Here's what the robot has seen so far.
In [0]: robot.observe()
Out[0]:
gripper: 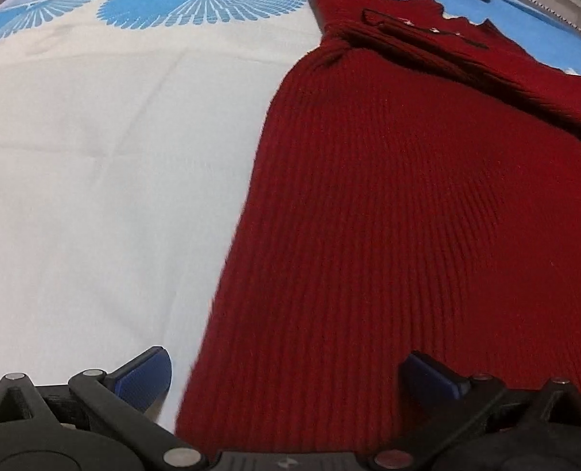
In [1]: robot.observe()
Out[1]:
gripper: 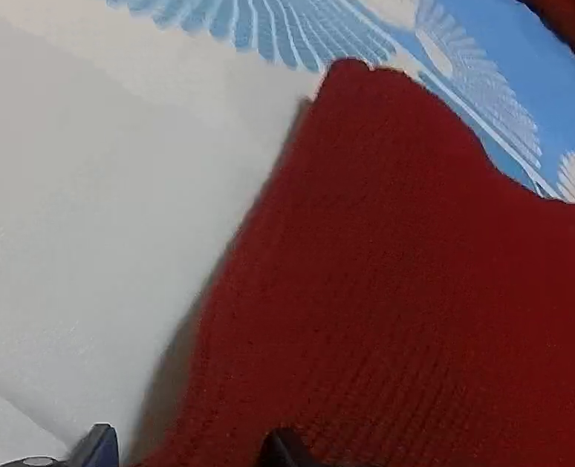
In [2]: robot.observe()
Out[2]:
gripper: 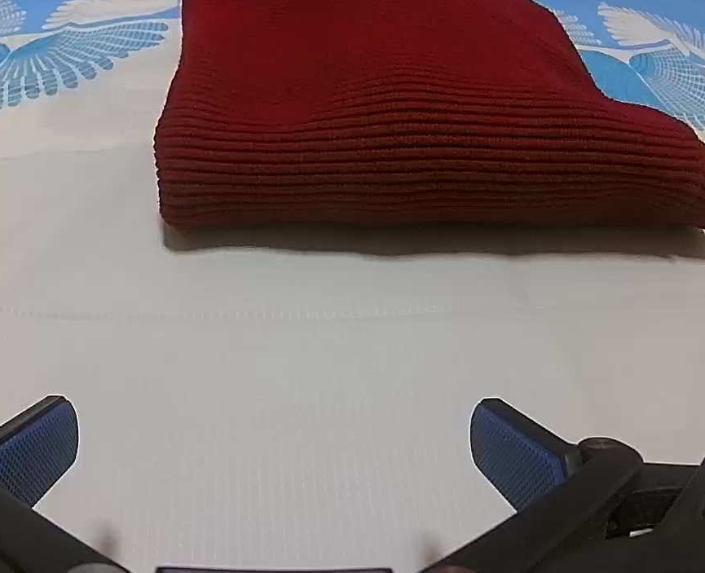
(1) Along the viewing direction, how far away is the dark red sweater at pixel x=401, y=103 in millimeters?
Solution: 304
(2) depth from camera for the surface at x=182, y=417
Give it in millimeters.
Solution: 237
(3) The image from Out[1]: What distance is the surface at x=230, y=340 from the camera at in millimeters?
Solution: 168
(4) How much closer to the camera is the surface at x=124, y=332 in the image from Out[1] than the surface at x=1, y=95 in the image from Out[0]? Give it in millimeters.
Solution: 67
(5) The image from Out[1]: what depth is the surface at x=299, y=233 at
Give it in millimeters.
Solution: 210
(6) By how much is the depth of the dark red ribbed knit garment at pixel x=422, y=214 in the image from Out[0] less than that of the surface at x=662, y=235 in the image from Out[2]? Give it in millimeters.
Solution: 159
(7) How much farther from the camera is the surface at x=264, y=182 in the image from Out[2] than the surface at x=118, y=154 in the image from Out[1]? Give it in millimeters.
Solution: 64
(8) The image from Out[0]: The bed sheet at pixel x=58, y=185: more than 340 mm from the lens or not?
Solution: no
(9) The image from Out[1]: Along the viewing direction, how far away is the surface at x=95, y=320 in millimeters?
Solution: 187
